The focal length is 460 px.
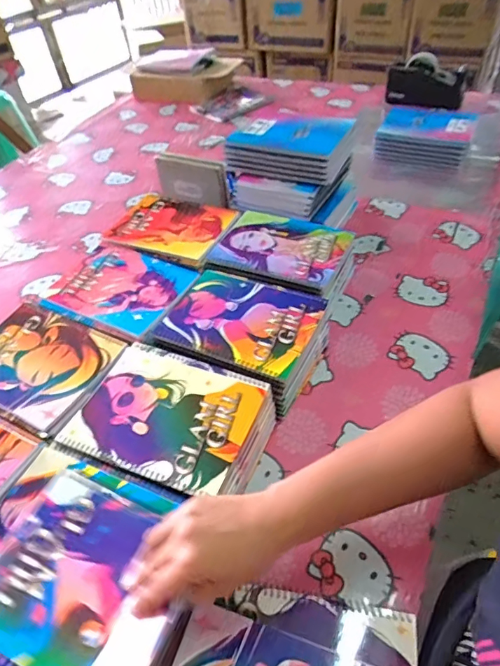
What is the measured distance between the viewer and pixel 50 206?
107.6cm

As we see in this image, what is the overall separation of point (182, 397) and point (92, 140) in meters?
1.035

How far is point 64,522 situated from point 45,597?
2.56 inches

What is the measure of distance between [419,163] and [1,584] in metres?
1.076

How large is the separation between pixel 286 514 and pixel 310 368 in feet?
1.041

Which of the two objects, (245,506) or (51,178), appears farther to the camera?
(51,178)

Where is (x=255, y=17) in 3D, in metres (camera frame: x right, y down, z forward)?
(0.024, -1.471, 2.129)

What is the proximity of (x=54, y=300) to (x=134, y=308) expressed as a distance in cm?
13.3

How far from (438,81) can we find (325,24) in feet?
3.821

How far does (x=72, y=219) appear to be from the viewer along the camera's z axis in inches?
40.02

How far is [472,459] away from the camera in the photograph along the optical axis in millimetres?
383

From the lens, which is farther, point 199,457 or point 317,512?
point 199,457

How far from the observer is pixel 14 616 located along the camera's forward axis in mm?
381

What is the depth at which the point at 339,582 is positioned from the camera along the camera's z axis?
0.471 meters

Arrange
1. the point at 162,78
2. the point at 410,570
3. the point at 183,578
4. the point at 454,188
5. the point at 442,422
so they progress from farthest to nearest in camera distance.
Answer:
the point at 162,78 → the point at 454,188 → the point at 410,570 → the point at 442,422 → the point at 183,578

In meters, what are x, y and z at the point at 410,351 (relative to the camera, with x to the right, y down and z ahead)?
(0.238, 0.027, 0.675)

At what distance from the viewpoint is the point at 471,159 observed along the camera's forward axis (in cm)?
104.6

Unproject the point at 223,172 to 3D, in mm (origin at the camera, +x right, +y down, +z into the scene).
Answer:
(-50, -306, 868)

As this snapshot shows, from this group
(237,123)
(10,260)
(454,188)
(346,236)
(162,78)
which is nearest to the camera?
(346,236)

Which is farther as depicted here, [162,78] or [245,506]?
[162,78]

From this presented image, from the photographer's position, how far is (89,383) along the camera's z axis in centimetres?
56.8

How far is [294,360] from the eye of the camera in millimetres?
567

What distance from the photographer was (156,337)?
61.0 cm
